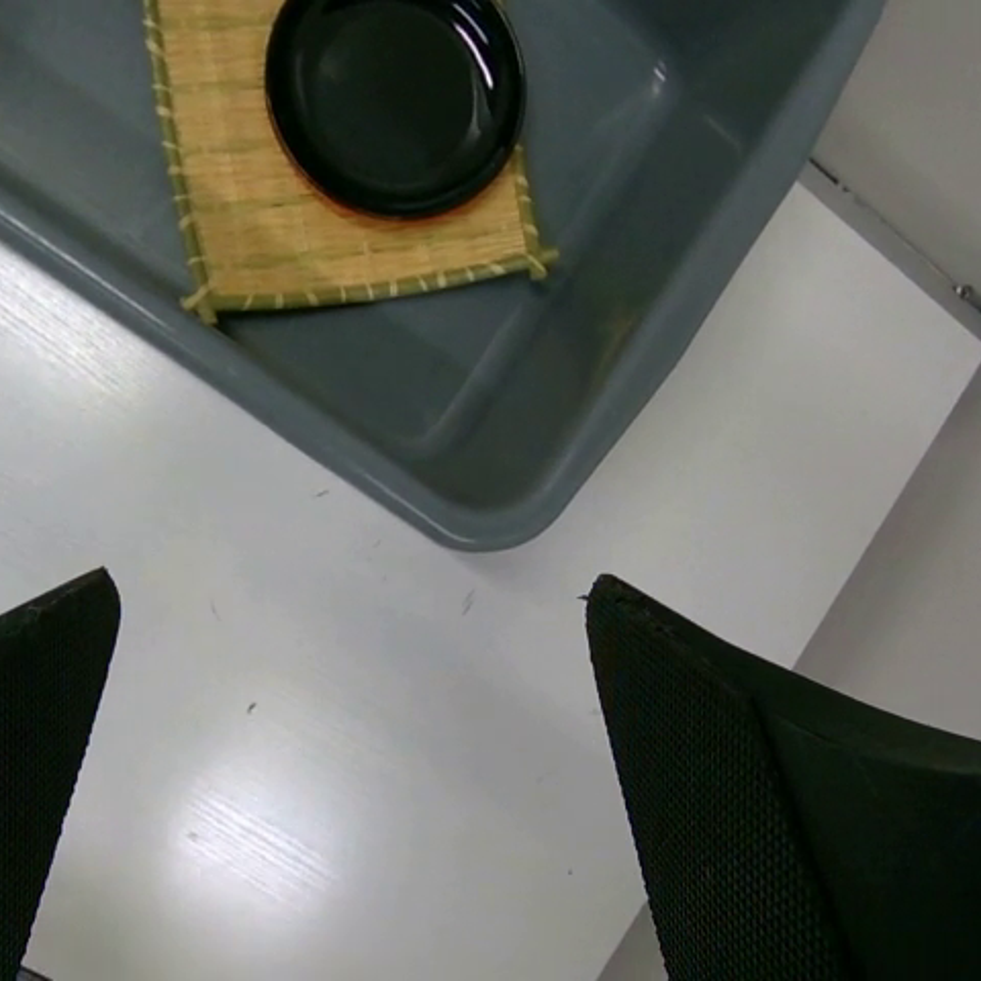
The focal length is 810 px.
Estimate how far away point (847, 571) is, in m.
0.573
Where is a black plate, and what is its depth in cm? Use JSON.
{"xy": [393, 92], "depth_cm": 47.1}
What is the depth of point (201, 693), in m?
0.496
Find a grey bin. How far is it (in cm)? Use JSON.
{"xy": [471, 403], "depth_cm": 50.3}
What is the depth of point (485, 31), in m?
0.466
